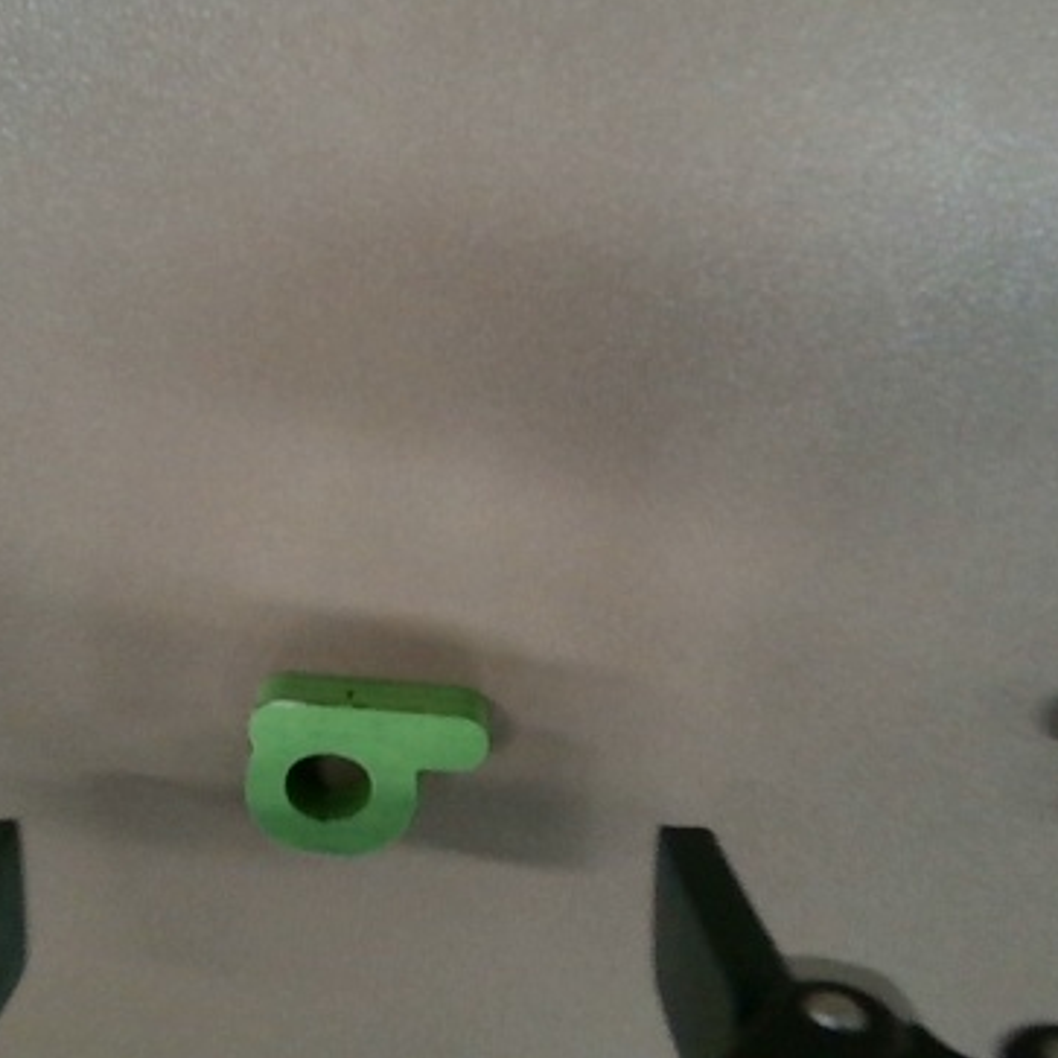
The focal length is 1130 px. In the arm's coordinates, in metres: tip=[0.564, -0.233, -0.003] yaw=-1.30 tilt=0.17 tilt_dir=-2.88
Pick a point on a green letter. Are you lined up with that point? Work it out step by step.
Green letter: at (357, 765)
Going straight down, the gripper lands at: (339, 880)
Gap right in the image ≈ 0.003 m
Gap up in the image ≈ 0.020 m
Image right, in the arm's axes = (cos(yaw), sin(yaw)) = (cos(-1.30), sin(-1.30)) = (0.267, -0.964)
Image up, in the arm's axes = (-sin(yaw), cos(yaw)) = (0.964, 0.267)
Move = gap right × image right + gap up × image up = 0.003 × (0.267, -0.964) + 0.020 × (0.964, 0.267) = (0.020, 0.002) m
New position = tip + move = (0.564, -0.233) + (0.020, 0.002) = (0.584, -0.231) m
Distance to move = √(0.020² + 0.002²) = 0.02010 m
Lined up (within 0.02 m)? 0.02010 ≥ 0.02, so no
